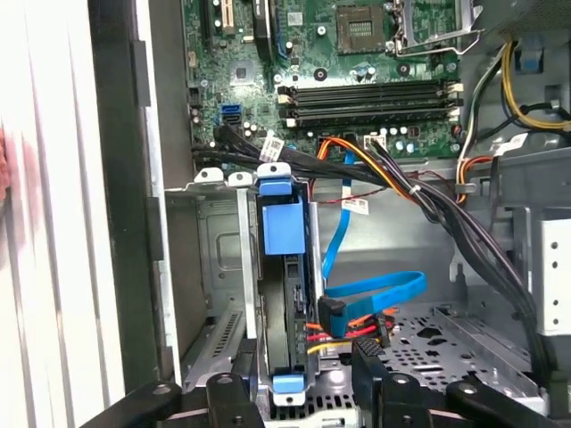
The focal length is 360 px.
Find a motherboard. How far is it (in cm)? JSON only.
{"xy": [304, 71], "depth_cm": 32.0}
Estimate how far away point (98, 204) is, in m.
0.35
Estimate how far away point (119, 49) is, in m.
0.17
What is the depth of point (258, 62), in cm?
32.0
